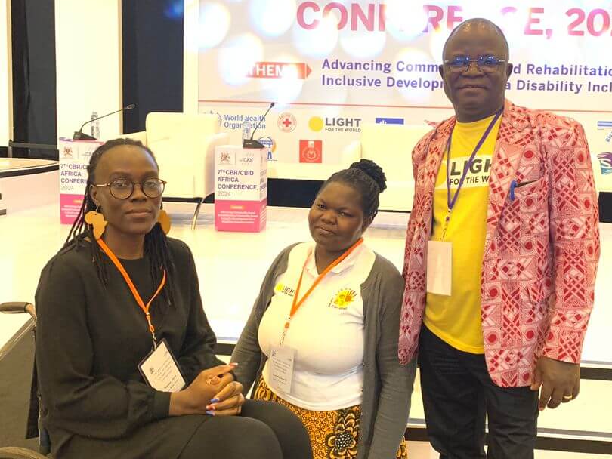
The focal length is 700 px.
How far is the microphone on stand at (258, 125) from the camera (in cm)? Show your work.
Edge pixels: (270, 102), (258, 149)
True span ≈ 34.8 cm
Apparent span = √((270 - 258)² + (149 - 102)²) = 49 px
Distance from the camera = focal length · true span / apparent span = 700 · 34.8 / 49 = 497.1 cm
